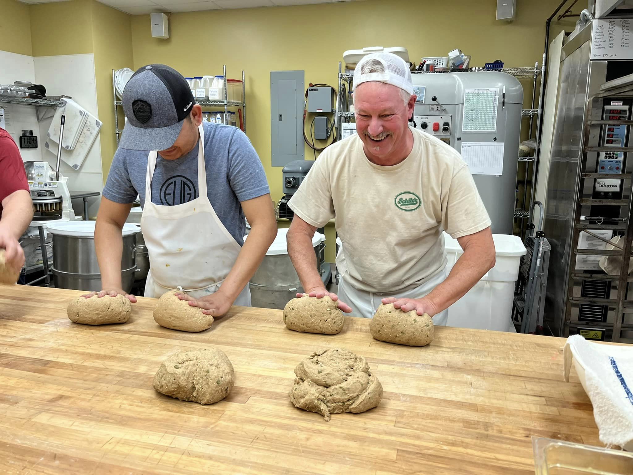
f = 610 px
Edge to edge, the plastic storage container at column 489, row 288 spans 0.45 metres.
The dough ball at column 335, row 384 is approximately 0.21 metres in width.
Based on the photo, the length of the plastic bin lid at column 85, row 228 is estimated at 0.48 metres.
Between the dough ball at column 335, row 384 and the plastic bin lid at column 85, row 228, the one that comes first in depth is the dough ball.
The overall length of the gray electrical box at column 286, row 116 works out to 0.76 metres.
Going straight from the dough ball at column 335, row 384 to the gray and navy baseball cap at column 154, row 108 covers 0.92 metres.
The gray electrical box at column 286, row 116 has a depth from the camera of 4.89 metres.
